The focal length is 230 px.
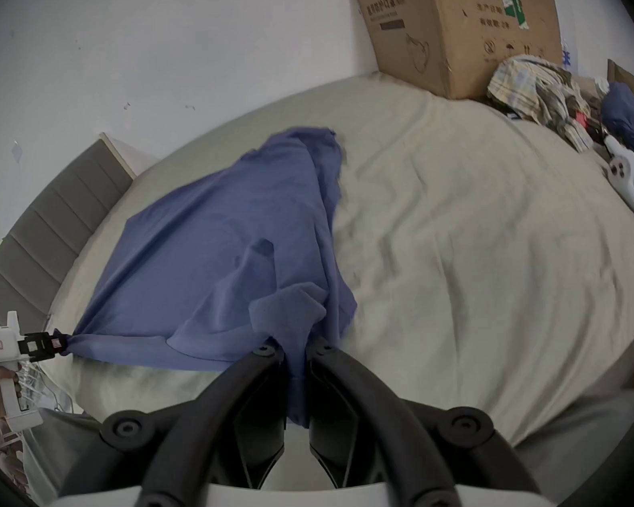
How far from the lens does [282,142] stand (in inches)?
15.72

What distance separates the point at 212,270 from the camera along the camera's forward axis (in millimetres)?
270

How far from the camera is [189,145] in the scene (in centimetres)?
93.0

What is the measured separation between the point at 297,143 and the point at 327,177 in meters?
0.120

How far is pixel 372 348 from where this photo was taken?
174 millimetres

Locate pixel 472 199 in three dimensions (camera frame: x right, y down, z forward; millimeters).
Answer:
(188, -60, 229)

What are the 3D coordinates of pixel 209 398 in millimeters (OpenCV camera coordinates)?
(-33, 47, 57)

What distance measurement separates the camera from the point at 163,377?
0.663ft

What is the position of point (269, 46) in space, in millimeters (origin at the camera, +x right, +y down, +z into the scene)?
(-189, -900, 703)

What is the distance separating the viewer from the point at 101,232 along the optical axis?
2.119 ft

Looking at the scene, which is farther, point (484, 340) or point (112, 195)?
point (112, 195)

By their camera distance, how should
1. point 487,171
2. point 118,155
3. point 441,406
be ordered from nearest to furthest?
point 441,406 < point 487,171 < point 118,155

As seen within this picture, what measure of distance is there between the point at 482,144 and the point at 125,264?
2.227 feet

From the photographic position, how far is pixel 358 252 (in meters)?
0.237

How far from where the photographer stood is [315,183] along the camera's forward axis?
0.996ft

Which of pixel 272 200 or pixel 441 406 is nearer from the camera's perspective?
pixel 441 406

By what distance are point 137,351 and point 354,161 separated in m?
0.417

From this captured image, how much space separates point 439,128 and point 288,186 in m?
0.303

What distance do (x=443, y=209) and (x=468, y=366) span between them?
0.169m

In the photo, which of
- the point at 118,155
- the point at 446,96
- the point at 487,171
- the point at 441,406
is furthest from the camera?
the point at 118,155

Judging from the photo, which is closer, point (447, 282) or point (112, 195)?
point (447, 282)

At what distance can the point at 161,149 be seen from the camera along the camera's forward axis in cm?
99.9

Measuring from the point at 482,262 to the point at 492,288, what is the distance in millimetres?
29
